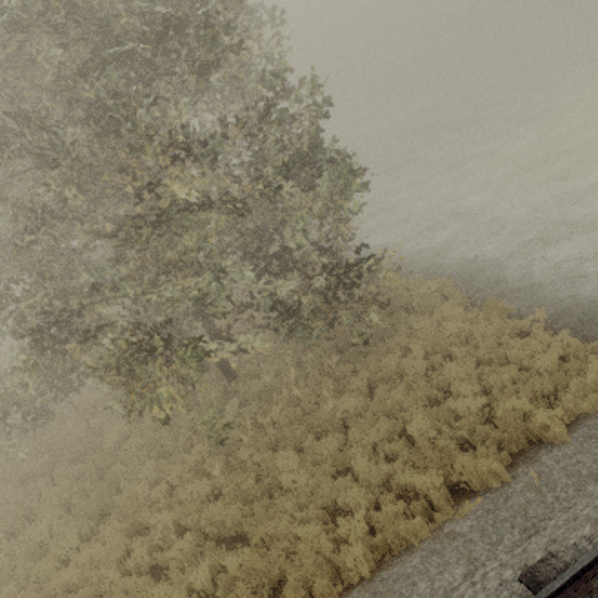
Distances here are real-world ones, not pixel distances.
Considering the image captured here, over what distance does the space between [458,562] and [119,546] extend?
7004mm

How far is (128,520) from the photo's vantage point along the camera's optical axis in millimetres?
12292

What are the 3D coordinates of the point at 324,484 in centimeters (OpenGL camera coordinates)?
(39, -334, -1082)

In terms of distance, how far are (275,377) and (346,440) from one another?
3.63m

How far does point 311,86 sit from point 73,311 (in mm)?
6374

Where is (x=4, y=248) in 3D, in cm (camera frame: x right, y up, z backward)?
(-747, 129, -1388)

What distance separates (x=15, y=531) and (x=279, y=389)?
7615 mm

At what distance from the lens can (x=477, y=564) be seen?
8.19 m

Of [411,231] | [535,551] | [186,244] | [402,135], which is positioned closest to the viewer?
[535,551]

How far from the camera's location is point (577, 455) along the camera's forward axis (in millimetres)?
9180

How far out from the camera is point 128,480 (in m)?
14.0

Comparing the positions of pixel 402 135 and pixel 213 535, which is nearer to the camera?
pixel 213 535

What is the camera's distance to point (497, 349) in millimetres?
12729

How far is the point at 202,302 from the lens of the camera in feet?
44.7

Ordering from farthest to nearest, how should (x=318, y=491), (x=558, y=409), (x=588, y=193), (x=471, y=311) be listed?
(x=588, y=193) > (x=471, y=311) > (x=318, y=491) > (x=558, y=409)

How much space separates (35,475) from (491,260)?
48.4ft

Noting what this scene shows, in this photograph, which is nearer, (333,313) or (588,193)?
(333,313)

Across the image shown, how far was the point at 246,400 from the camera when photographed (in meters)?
15.6

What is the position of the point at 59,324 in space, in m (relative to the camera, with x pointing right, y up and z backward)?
(-4.83, -0.50, -11.16)

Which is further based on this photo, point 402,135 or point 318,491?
point 402,135

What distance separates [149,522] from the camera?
38.4 feet

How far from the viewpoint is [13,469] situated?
16.7m
